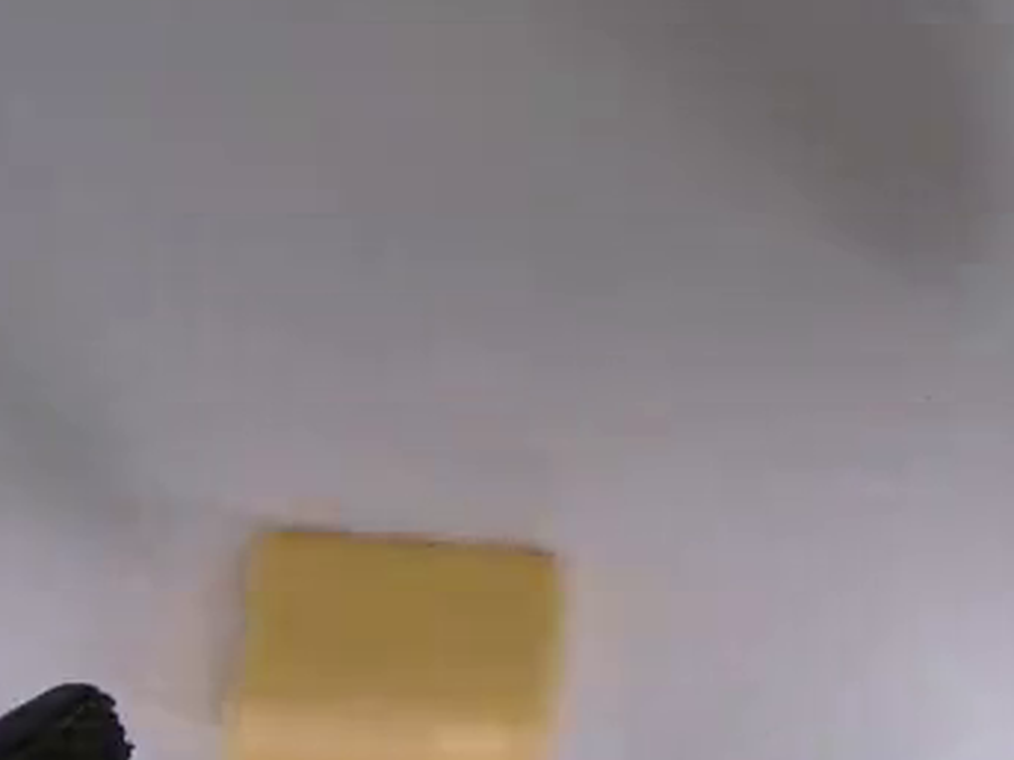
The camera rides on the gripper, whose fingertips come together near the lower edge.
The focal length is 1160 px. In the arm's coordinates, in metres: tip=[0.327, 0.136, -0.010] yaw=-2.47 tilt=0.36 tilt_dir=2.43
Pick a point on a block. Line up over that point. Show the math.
Block: at (394, 681)
Where the gripper would land: (660, 457)
Offset right in the image ~ -0.027 m
Offset up in the image ~ -0.015 m
Image right, in the arm's axes = (cos(yaw), sin(yaw)) = (cos(-2.47), sin(-2.47)) = (-0.783, -0.622)
Image up, in the arm's axes = (-sin(yaw), cos(yaw)) = (0.622, -0.783)
Move = offset right * image right + offset up * image up = -0.027 * (-0.783, -0.622) + (-0.015) * (0.622, -0.783) = (0.012, 0.029) m
Goal = tip + move = (0.327, 0.136) + (0.012, 0.029) = (0.339, 0.165) m
Distance to move = sqrt(0.012**2 + 0.029**2) = 0.031 m
Lined up already (within 0.02 m)? 0.031 >= 0.02, so no
